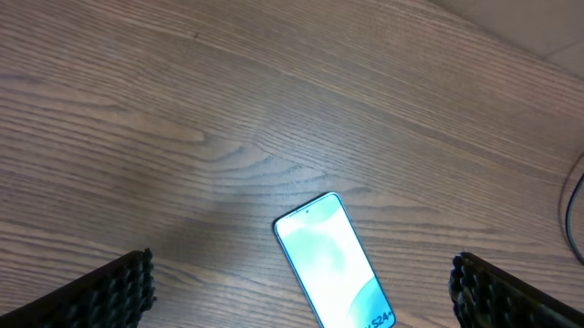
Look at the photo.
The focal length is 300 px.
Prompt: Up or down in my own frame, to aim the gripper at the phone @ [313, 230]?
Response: down

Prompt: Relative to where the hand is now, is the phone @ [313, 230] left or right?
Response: right

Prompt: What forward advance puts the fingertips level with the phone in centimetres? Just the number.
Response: 16.7

